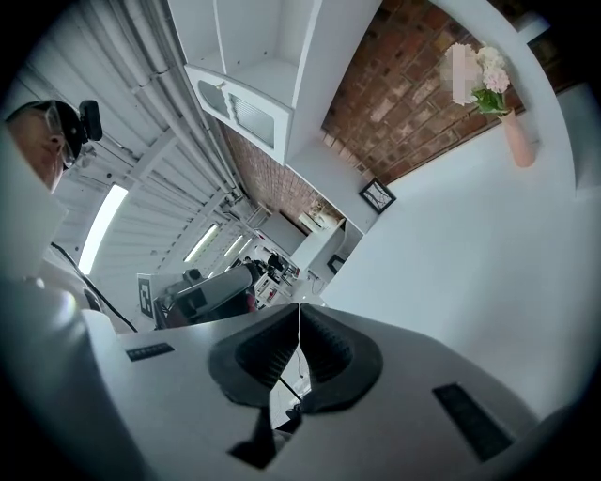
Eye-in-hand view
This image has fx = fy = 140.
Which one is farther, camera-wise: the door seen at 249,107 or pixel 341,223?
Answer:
pixel 341,223
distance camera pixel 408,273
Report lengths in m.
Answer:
0.30
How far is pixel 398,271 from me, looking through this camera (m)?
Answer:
0.34
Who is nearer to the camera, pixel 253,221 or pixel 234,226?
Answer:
pixel 253,221
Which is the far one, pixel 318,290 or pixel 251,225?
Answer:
pixel 251,225
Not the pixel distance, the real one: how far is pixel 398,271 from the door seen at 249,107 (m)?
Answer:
0.74
